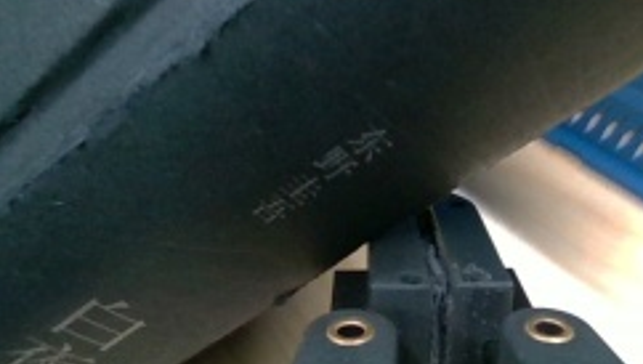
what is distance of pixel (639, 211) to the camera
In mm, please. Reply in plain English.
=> Measured from the camera, pixel (639, 211) is 177 millimeters away.
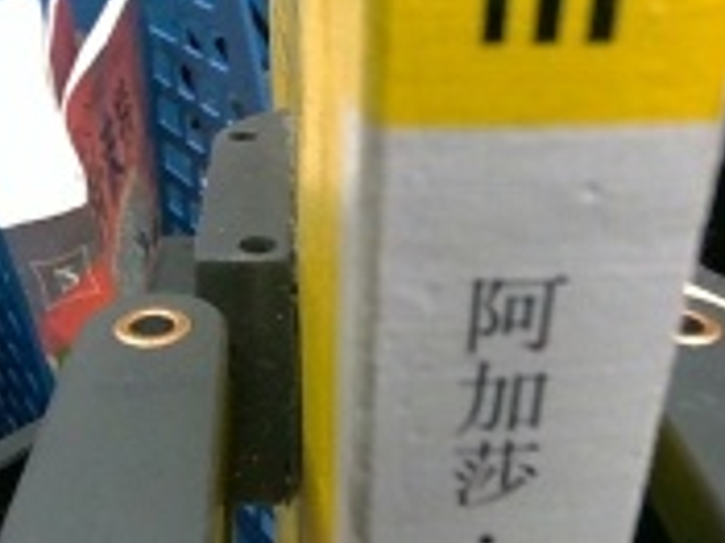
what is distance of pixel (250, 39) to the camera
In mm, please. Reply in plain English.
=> Measured from the camera, pixel (250, 39) is 265 millimeters away.
